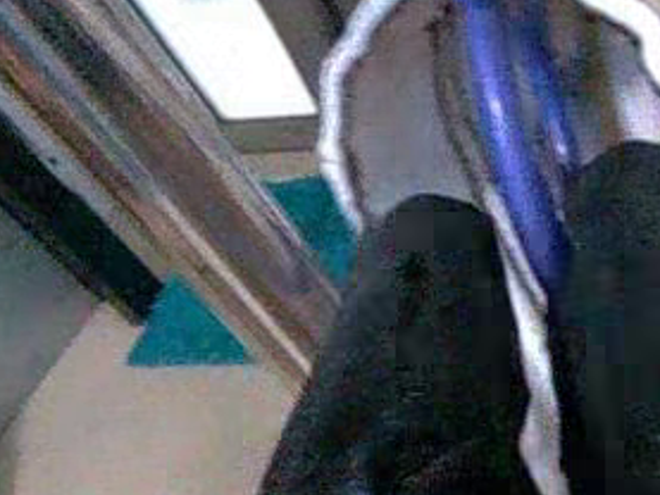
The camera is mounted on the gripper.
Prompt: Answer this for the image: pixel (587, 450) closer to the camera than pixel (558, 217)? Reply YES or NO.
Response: YES

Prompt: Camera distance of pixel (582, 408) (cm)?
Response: 6.7 centimetres

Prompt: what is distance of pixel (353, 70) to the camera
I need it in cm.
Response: 12.3 centimetres

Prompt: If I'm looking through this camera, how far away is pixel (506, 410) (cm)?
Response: 6.9 centimetres

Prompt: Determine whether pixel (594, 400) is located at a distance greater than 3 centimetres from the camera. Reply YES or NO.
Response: YES

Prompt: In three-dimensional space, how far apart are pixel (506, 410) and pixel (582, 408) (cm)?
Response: 0.5 centimetres

